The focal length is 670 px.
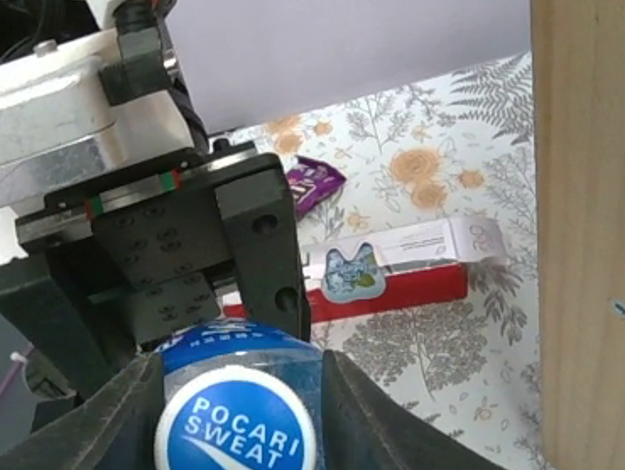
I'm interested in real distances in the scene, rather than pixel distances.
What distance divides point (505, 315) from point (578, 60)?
33.5 cm

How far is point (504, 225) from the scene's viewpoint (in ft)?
1.812

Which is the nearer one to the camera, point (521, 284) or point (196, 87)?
point (521, 284)

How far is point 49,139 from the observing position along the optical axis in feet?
0.473

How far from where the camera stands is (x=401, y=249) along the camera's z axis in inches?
20.24

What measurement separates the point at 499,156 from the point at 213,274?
42.6cm

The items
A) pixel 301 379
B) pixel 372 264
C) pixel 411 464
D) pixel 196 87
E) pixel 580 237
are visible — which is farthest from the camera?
pixel 196 87

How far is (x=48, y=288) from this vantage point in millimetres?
189

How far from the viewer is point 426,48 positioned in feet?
2.397

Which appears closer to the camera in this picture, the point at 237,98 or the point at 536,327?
the point at 536,327

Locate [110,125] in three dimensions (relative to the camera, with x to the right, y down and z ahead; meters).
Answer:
(-0.046, -0.025, 0.149)

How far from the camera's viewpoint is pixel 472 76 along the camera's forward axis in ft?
2.233

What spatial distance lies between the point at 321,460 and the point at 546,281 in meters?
0.179

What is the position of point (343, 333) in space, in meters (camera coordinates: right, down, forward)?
(0.024, 0.079, 0.527)

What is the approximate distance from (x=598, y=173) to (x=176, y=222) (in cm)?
13.1

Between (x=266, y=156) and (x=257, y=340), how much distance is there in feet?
0.230

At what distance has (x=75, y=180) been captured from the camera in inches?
5.87

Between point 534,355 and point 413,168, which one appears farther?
point 413,168

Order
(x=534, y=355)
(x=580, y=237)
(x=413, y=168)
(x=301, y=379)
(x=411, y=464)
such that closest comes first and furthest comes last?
(x=411, y=464) < (x=301, y=379) < (x=580, y=237) < (x=534, y=355) < (x=413, y=168)

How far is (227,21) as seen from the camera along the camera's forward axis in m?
0.692

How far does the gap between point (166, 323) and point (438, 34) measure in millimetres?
567

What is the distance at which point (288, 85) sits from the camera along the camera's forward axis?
29.67 inches

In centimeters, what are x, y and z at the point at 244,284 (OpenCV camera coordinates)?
(-2.2, 1.6, 21.2)
